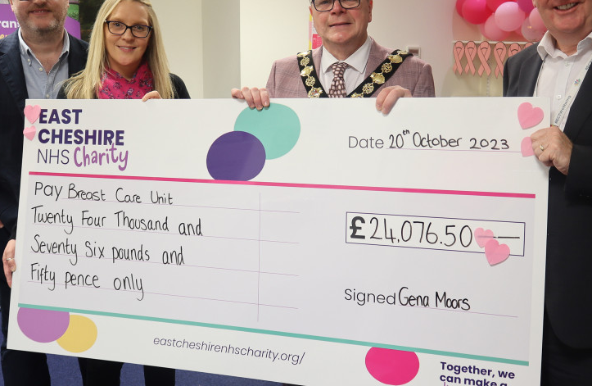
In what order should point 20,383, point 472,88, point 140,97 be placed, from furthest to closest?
point 472,88
point 20,383
point 140,97

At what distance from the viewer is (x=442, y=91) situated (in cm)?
490

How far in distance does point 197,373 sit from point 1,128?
1623 millimetres

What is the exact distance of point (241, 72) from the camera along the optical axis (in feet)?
13.3

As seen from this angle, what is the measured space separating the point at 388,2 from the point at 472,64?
1.02 metres

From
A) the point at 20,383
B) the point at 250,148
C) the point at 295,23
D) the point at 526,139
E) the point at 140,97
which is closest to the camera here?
the point at 526,139

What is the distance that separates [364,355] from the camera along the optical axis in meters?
1.34

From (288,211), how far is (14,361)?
153 cm

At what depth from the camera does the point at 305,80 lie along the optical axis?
5.58 ft

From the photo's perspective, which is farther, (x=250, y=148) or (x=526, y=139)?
(x=250, y=148)

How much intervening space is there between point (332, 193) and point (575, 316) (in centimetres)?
65

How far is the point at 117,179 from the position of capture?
61.6 inches

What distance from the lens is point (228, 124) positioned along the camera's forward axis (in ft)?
4.84

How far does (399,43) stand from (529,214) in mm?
3642

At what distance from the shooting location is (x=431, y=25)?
4.65 meters

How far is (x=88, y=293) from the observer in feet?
5.19

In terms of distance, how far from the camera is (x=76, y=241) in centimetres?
160

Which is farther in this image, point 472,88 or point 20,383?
point 472,88

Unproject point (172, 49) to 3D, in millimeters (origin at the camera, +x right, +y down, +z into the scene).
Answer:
(-1097, -1281, 4861)

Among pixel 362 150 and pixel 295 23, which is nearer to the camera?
pixel 362 150

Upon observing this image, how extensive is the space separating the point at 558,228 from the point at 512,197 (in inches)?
5.7

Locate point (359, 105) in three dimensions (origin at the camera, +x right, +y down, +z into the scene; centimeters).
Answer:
(16, -22, 135)

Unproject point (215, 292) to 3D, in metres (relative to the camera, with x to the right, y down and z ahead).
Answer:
(-0.21, 0.27, 1.47)
